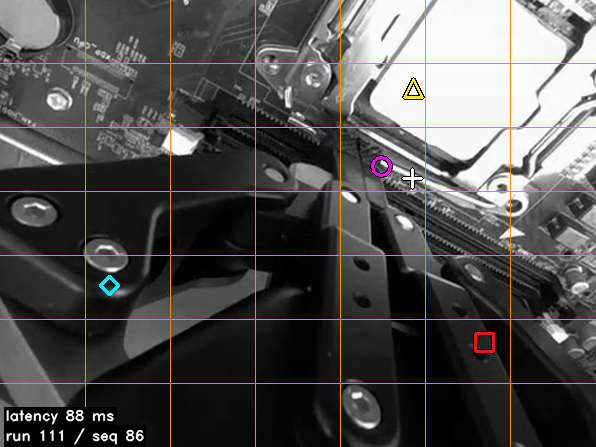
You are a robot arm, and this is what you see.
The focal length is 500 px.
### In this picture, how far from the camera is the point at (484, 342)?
8.7 cm

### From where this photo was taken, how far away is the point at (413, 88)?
13.8 cm

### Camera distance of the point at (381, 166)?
16.1 cm

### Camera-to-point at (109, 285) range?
6.8 cm

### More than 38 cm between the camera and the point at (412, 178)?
no

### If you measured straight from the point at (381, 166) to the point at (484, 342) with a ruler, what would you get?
8.4 cm

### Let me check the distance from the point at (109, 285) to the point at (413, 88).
10.2 cm

